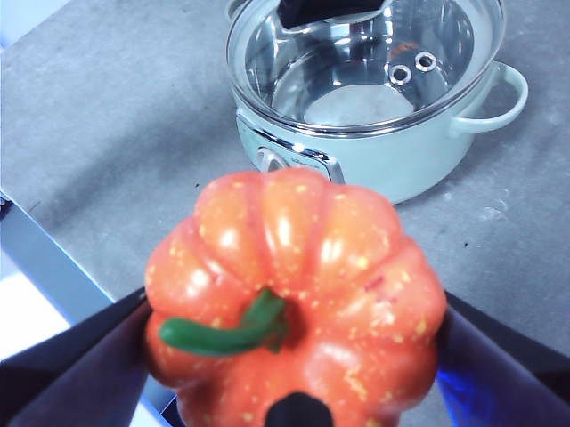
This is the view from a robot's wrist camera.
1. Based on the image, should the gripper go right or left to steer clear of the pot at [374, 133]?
left
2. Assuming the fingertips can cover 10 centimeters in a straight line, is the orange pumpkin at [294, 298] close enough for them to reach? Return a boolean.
true
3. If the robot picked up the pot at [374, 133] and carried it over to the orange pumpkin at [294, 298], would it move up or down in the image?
down
